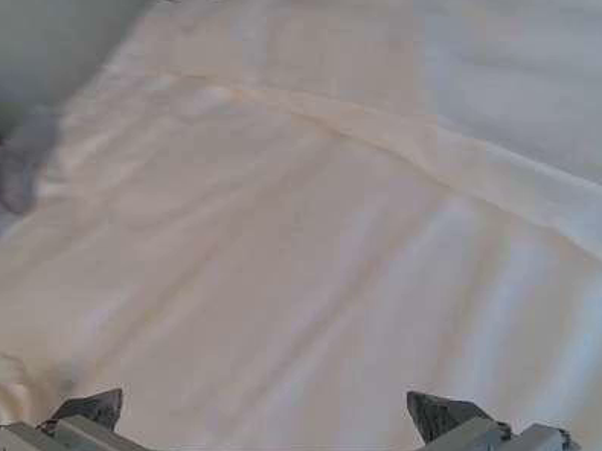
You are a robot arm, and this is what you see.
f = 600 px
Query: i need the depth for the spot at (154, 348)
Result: 48.3 cm.
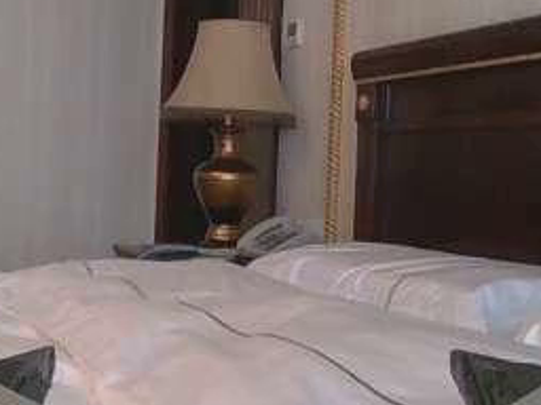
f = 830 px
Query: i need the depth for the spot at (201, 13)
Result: 382.4 cm.
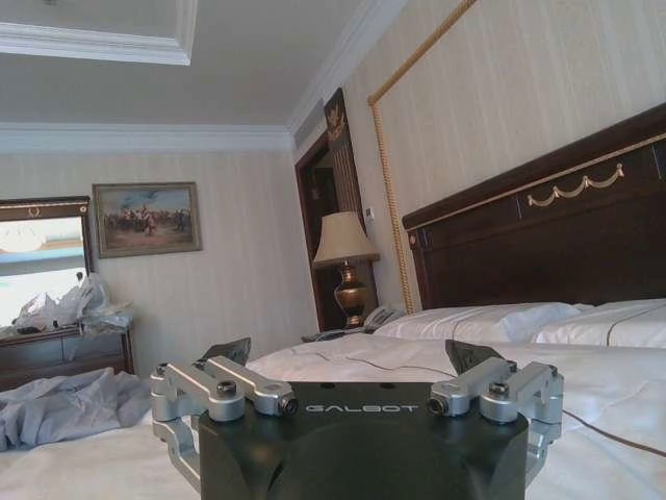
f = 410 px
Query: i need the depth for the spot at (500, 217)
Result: 164.5 cm.
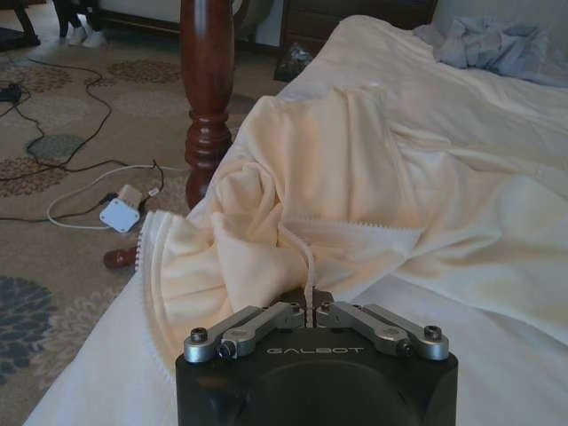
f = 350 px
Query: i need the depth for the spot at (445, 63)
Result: 95.0 cm.
